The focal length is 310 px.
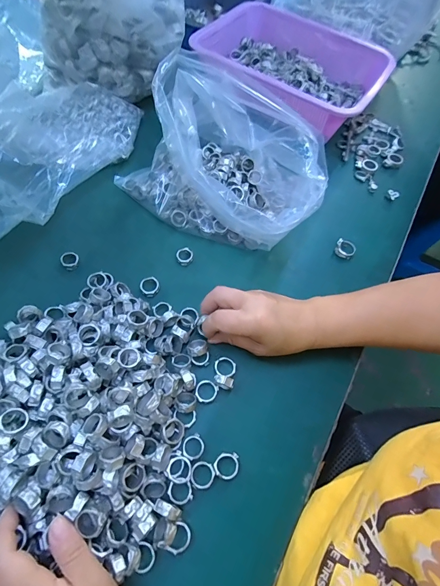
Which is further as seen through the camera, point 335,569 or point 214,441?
point 214,441

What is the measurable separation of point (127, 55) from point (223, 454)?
523mm

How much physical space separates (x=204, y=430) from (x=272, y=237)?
221 mm

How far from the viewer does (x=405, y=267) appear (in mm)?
1120

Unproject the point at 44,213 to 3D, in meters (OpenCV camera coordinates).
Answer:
(-0.217, -0.098, 0.389)

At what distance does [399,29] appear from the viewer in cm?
62.1

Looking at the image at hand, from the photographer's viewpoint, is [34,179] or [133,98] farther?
[133,98]

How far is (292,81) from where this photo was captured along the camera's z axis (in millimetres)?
557

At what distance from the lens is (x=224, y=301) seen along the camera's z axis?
0.322 m

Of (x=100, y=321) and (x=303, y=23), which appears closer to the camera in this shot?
(x=100, y=321)

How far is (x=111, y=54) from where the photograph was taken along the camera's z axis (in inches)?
17.19

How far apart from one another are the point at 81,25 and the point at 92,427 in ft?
1.597

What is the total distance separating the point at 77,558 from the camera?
22.9 centimetres

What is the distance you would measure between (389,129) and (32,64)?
0.632 meters

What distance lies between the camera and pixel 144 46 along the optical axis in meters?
0.437

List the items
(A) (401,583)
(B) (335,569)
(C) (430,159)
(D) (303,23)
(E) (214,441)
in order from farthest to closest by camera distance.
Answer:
(D) (303,23) > (C) (430,159) > (E) (214,441) > (B) (335,569) > (A) (401,583)

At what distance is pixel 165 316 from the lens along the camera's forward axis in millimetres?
349

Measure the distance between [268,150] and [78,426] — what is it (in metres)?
0.382

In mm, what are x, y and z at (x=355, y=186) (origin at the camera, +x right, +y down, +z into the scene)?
(214, -169, 496)

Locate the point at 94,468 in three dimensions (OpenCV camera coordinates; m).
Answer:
(-0.106, 0.148, 0.265)

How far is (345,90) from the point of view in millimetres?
568

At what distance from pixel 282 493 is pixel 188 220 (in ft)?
1.079

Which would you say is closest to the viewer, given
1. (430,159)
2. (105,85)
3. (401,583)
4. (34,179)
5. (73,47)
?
(401,583)
